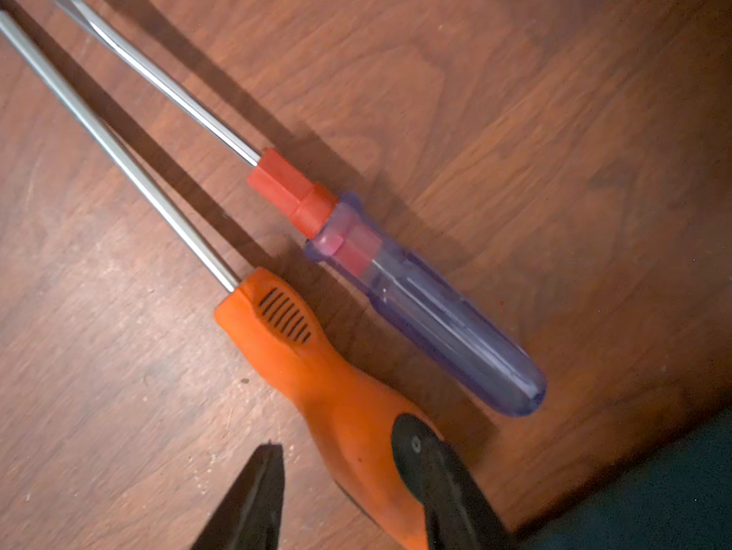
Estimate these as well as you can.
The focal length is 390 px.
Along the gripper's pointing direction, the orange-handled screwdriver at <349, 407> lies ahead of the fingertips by 1.4 centimetres.
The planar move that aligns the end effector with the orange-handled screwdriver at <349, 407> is 0.4 centimetres to the left and 0.4 centimetres up.
